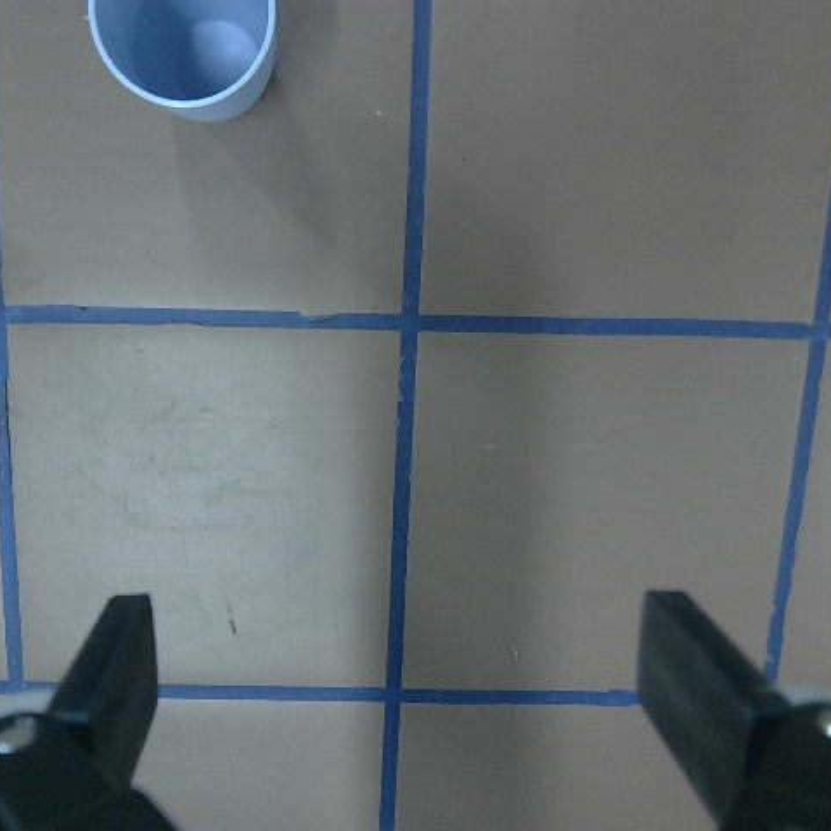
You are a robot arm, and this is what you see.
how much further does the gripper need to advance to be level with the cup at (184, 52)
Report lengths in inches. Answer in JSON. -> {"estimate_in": 12.5}
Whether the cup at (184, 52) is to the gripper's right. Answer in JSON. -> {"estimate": false}
